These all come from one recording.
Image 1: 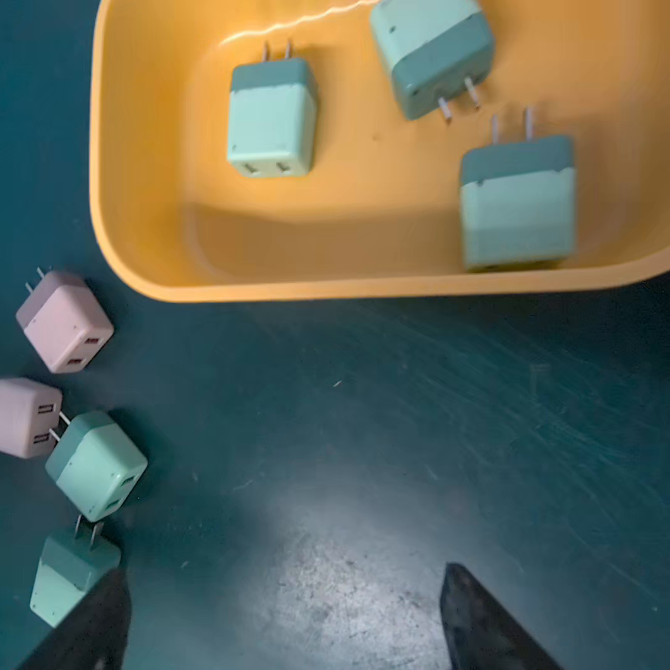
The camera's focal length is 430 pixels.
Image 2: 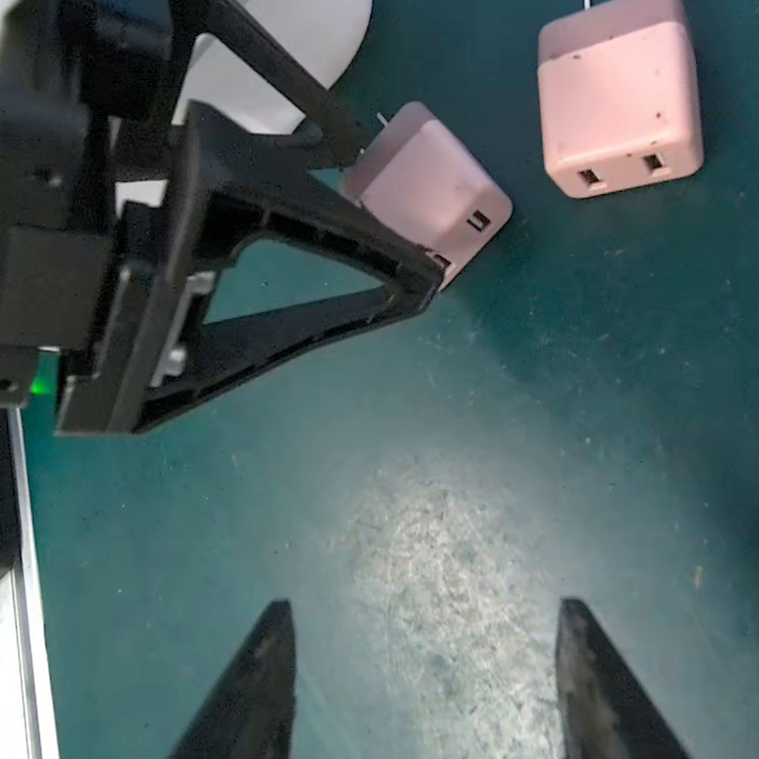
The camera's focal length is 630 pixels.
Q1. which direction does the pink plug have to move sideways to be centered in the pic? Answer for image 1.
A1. Right.

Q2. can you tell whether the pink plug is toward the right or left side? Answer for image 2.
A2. Right.

